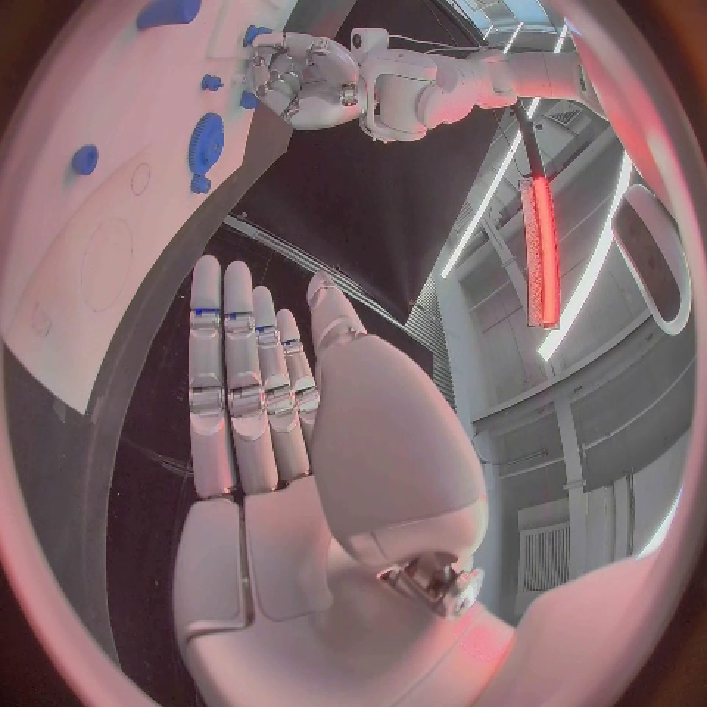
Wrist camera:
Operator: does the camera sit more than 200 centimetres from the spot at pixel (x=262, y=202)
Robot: nope
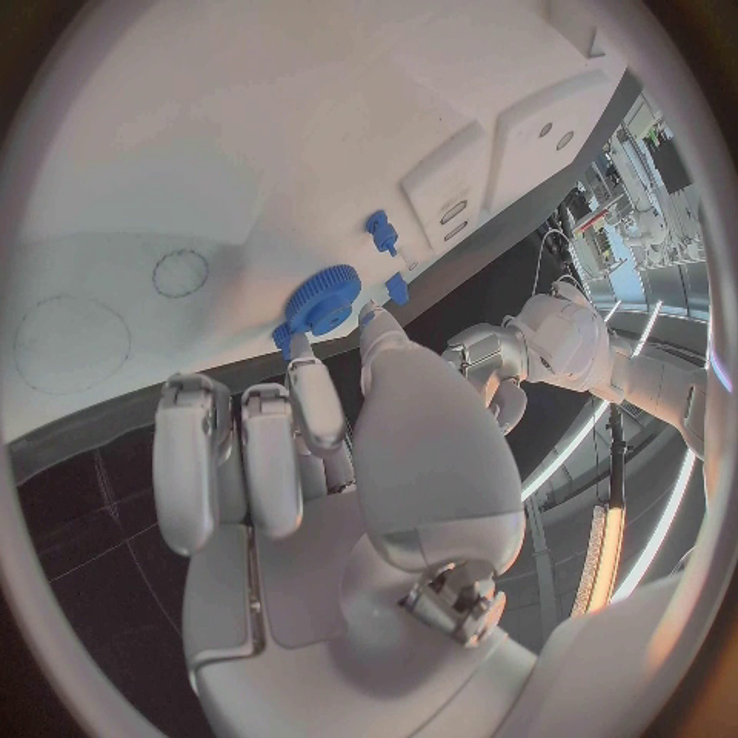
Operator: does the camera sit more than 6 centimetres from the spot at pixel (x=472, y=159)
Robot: yep
